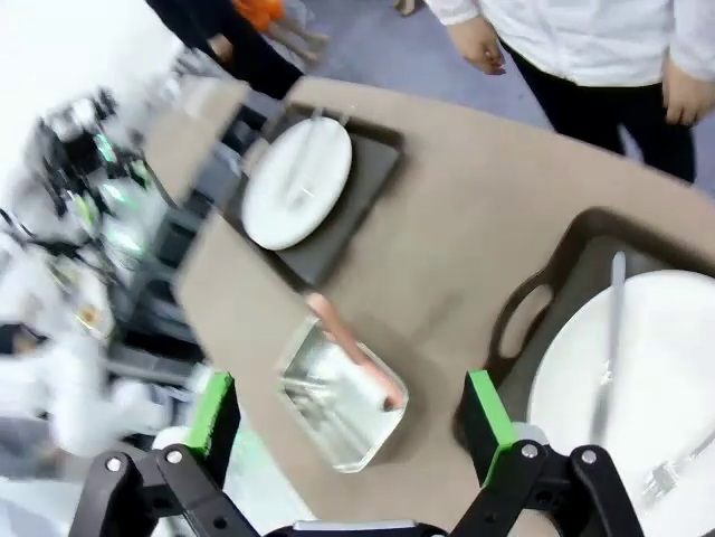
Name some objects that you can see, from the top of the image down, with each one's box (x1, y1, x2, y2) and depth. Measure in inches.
- dark gray serving tray: [223, 104, 403, 291]; 24.3 in
- silver fork: [293, 112, 351, 209]; 27.2 in
- white plate: [241, 117, 352, 251]; 28.3 in
- dark gray serving tray: [486, 208, 715, 421]; 15.0 in
- silver knife: [590, 252, 626, 445]; 12.5 in
- white plate: [528, 271, 715, 537]; 11.2 in
- pink sausage: [306, 293, 403, 411]; 15.3 in
- silver metal tray: [278, 317, 409, 473]; 20.0 in
- silver fork: [642, 428, 715, 508]; 10.2 in

